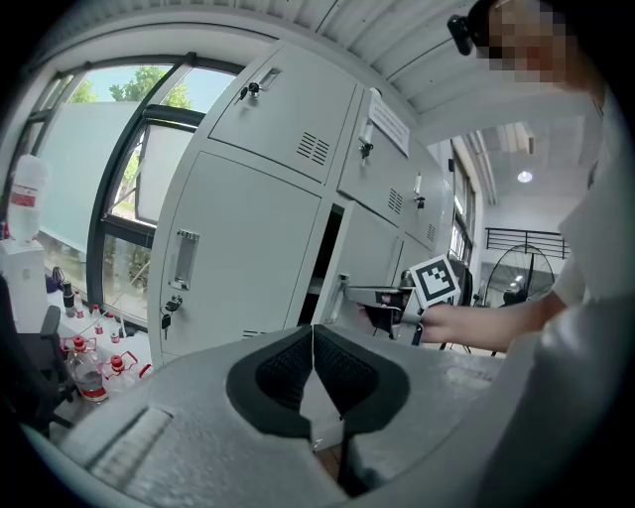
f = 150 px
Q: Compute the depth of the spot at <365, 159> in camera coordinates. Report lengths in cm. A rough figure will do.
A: 35
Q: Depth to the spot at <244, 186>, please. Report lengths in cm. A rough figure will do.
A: 25
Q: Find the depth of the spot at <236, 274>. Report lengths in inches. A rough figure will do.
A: 10
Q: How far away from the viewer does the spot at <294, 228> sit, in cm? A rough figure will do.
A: 30
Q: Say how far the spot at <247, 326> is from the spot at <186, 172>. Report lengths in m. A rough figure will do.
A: 0.32
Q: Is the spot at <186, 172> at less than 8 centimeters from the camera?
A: No
